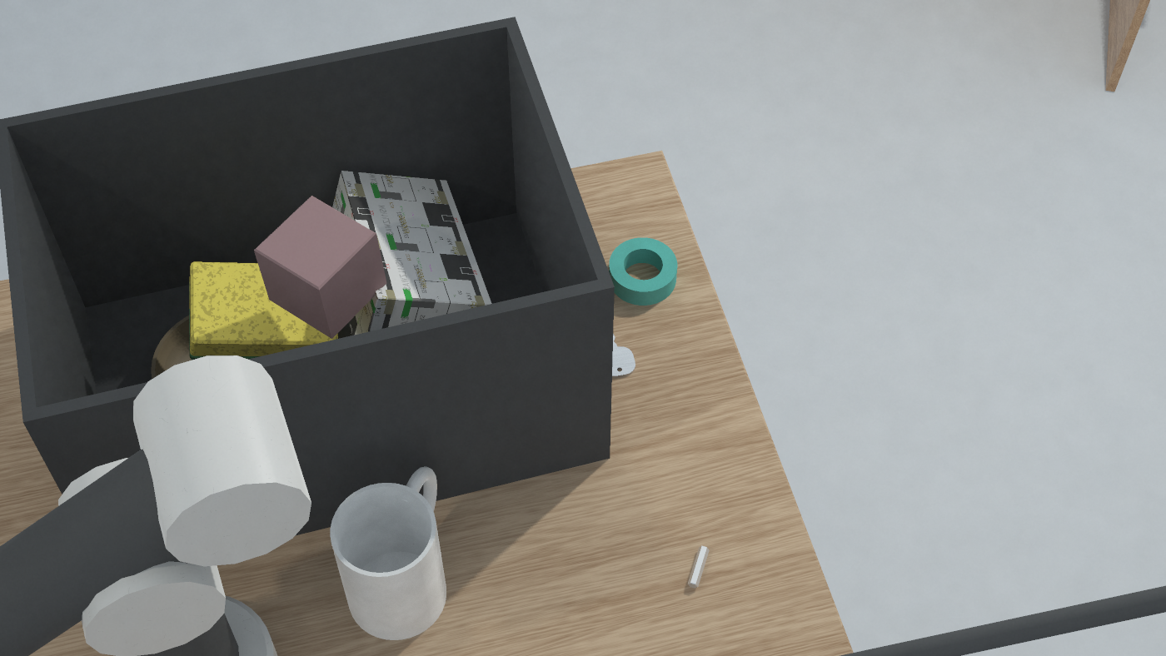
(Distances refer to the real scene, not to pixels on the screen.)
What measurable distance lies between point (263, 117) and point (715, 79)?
1.41 metres

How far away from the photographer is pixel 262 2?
8.557ft

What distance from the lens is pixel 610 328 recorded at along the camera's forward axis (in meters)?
1.09

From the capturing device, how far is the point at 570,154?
2.42 m

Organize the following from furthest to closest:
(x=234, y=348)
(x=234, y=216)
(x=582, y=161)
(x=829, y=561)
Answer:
(x=582, y=161) > (x=829, y=561) > (x=234, y=216) > (x=234, y=348)

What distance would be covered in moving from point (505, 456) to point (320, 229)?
0.719 ft

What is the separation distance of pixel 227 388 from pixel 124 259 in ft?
1.37

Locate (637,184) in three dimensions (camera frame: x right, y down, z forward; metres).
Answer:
(0.047, -0.124, 1.387)

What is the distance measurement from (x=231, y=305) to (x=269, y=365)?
18.1cm

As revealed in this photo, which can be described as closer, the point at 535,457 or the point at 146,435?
the point at 146,435

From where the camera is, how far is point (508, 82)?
48.60 inches

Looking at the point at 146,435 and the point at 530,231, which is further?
the point at 530,231

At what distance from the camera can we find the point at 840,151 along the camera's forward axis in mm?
2422

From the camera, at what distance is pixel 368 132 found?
48.68 inches

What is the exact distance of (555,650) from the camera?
1139 mm

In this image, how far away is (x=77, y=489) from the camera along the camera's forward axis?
0.95 metres

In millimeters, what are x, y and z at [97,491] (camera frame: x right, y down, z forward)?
(-275, 93, 909)
